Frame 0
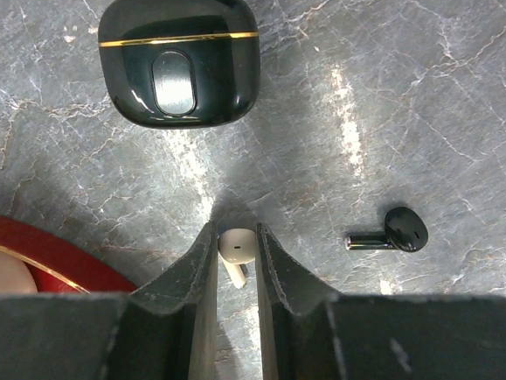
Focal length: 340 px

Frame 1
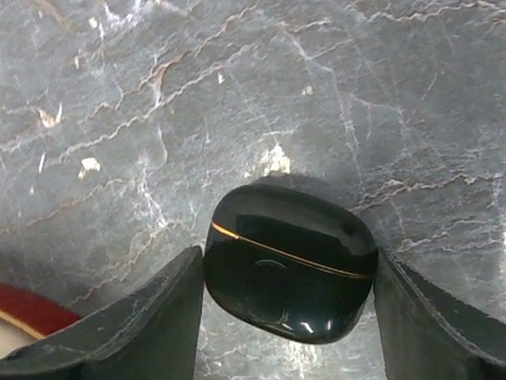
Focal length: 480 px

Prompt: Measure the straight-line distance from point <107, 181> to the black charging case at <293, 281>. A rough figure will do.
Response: ~88mm

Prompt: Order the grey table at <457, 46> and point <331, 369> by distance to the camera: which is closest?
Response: The grey table at <457, 46>, I think.

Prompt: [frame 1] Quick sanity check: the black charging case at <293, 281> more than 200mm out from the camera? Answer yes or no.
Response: No.

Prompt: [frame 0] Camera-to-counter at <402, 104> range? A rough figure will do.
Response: 127mm, roughly.

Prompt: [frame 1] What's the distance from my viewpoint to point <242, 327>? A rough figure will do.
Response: It's roughly 173mm from the lens.

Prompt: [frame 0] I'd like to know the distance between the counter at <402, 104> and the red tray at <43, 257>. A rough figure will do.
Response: Estimated: 156mm.

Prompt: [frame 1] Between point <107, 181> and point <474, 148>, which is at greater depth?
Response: Looks like point <107, 181>.

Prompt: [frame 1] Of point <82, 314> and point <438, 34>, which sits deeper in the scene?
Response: Point <82, 314>, by depth.

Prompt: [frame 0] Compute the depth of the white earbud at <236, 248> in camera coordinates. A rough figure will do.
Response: Estimated at 145mm.

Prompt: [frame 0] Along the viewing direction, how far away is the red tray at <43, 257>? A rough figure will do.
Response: That's 140mm.

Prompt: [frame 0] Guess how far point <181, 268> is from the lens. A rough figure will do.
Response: I'd estimate 94mm.

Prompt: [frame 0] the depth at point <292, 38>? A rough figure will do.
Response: Point <292, 38> sits about 120mm away.

